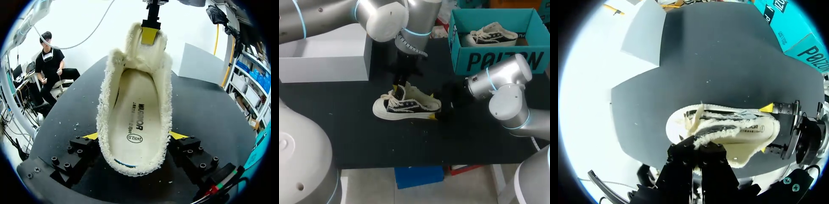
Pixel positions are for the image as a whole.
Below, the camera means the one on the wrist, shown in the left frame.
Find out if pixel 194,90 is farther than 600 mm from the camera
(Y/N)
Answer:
N
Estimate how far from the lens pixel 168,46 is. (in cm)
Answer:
Approximately 38.7 cm.
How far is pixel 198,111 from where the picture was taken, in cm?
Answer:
The depth is 17.1 cm.
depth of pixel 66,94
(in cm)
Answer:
Estimated at 19.2 cm.
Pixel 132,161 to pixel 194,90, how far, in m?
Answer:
0.274 m or so.
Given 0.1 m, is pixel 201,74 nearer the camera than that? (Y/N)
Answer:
N
